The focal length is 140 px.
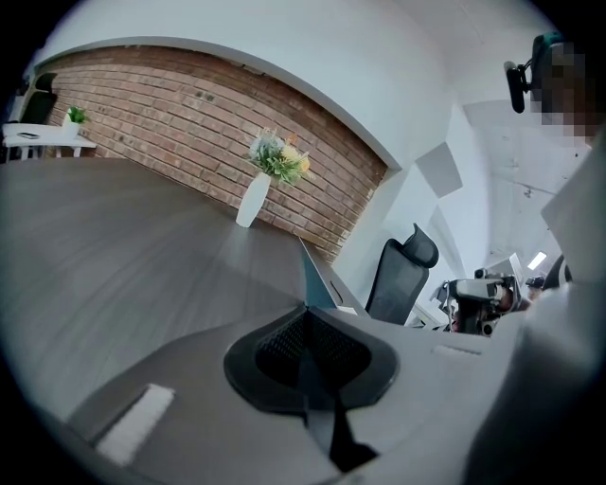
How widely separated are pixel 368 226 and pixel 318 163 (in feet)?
1.472

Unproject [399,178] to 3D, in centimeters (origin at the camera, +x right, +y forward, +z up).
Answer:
(54.4, 69.4, 35.6)

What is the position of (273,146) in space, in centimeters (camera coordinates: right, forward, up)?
(-10.0, 41.3, 30.8)

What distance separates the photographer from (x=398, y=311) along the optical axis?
0.686 m

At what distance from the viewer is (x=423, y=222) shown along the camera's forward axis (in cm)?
79.0

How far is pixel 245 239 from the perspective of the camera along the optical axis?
0.422m

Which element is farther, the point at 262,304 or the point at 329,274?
the point at 329,274

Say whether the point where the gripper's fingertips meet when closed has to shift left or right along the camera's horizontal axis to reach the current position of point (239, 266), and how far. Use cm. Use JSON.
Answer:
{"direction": "left", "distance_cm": 14.5}

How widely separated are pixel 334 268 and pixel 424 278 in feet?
1.963

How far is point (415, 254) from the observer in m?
0.644

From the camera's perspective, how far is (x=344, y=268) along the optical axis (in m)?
0.833

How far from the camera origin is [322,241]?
0.859 meters

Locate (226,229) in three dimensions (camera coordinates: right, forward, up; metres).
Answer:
(-0.236, 0.407, 0.034)

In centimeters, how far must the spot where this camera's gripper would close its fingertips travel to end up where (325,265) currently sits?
50.0

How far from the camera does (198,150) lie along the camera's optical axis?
1.682 ft

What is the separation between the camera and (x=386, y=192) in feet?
2.453

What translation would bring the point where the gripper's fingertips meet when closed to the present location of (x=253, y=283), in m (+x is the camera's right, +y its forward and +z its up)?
(-0.106, 0.154, -0.030)

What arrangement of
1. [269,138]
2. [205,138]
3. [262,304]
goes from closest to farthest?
[262,304] < [269,138] < [205,138]

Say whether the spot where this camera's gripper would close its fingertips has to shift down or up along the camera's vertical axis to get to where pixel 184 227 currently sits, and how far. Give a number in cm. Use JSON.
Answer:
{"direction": "up", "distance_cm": 8.4}

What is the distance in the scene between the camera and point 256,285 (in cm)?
26.3

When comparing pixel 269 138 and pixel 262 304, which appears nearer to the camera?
pixel 262 304

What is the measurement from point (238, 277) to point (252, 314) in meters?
0.086

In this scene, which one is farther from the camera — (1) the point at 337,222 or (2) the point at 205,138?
(1) the point at 337,222

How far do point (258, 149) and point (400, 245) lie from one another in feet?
2.394

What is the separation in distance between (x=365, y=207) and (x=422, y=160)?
442 mm

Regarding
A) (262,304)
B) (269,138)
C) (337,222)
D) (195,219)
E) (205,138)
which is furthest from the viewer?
(337,222)

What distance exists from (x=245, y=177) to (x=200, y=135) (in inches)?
12.12
